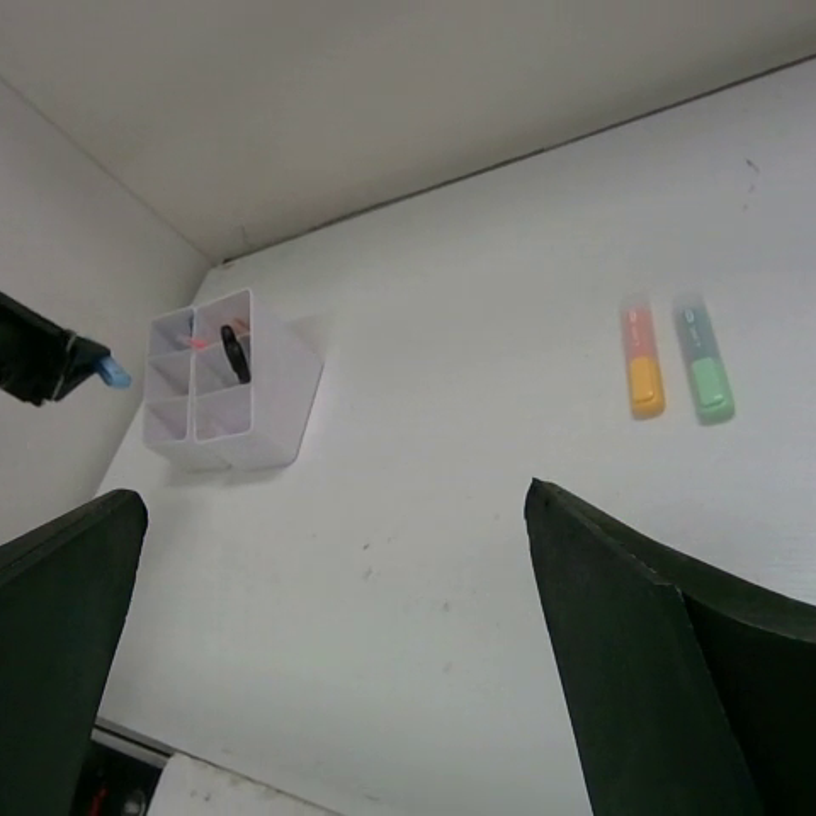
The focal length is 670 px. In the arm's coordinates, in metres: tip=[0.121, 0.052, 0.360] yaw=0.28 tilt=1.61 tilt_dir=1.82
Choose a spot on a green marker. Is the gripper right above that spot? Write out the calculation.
Green marker: pixel (711, 386)
Spot straight below the gripper: (725, 804)
Offset right in the picture ~ 0.084 m (as if seen from straight overhead; perspective puts the point's pixel left of the landing spot)
Offset up in the picture ~ 0.246 m
Picture right, in the arm's axes = (cos(yaw), sin(yaw)) = (cos(0.28), sin(0.28)) = (0.961, 0.276)
Picture up, in the arm's axes = (-sin(yaw), cos(yaw)) = (-0.276, 0.961)
Move = offset right * picture right + offset up * picture up = 0.084 * (0.961, 0.276) + 0.246 * (-0.276, 0.961) = (0.013, 0.260) m
Target = tip + move = (0.121, 0.052) + (0.013, 0.260) = (0.134, 0.312) m
Distance to move = sqrt(0.013**2 + 0.260**2) = 0.260 m
Lined up (within 0.02 m)? 0.260 >= 0.02, so no
